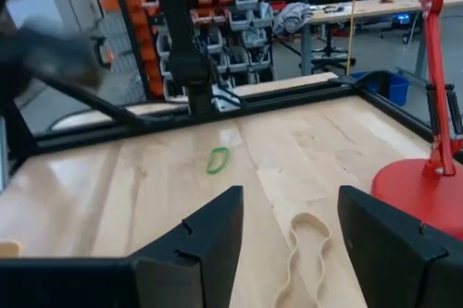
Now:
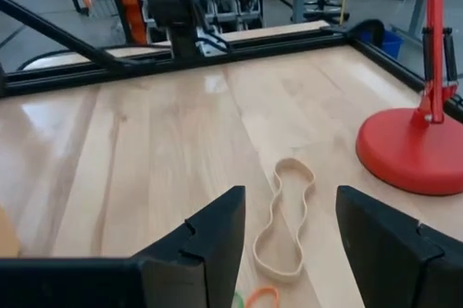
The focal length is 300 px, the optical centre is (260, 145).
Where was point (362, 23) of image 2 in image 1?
[369, 75]
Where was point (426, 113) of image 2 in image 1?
[437, 166]
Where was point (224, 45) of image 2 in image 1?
[237, 100]
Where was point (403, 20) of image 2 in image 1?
[408, 63]
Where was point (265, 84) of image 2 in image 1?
[278, 137]
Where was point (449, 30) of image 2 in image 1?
[451, 86]
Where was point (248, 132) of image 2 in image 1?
[263, 186]
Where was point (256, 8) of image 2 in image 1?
[266, 58]
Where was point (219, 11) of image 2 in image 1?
[232, 62]
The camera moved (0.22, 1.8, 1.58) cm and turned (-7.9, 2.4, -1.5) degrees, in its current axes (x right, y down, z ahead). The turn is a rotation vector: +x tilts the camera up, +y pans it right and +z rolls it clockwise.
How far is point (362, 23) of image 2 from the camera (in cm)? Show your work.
Match in image 1: (369, 75)
Lens distortion: small
With the camera's turn undone = (369, 75) rotated by (7.9, -2.4, 1.5) degrees = (362, 34)
Parallax in y = 34 - 23 = 11 px
Pixels from centre = 34 - 145 = -111 px
Depth = (focal length * move down - pixels from centre * move ahead) / parallax = (300 * 1.8 - (-111) * 1.58) / 11 = (540 - (-175.38)) / 11 = 715.38 / 11 = 65.0 cm
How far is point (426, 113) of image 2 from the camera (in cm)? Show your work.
Match in image 1: (437, 166)
Lens distortion: small
With the camera's turn undone = (437, 166) rotated by (7.9, -2.4, 1.5) degrees = (420, 129)
Parallax in y = 129 - 113 = 16 px
Pixels from centre = 129 - 145 = -16 px
Depth = (focal length * move down - pixels from centre * move ahead) / parallax = (300 * 1.8 - (-16) * 1.58) / 16 = (540 - (-25.28)) / 16 = 565.28 / 16 = 35.3 cm
